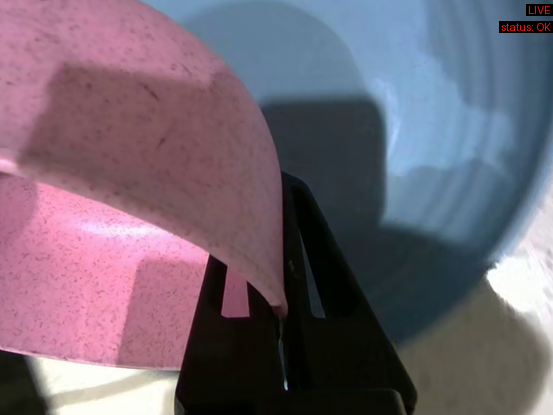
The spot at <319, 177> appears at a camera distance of 158mm.
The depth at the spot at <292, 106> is 162mm.
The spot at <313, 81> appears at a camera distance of 160mm.
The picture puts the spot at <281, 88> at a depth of 164mm.
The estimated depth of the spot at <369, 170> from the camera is 152mm.
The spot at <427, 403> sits 145mm from the camera.
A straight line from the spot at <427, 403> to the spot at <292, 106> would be 114mm long.
